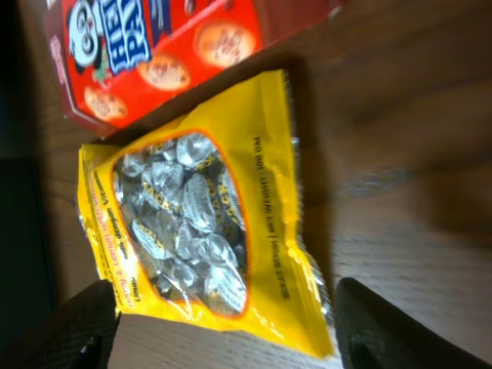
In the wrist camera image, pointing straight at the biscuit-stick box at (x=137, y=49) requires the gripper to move up.
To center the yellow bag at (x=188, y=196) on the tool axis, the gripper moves 1.4 cm to the left and 0.7 cm up.
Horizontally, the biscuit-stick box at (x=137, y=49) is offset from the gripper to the left.
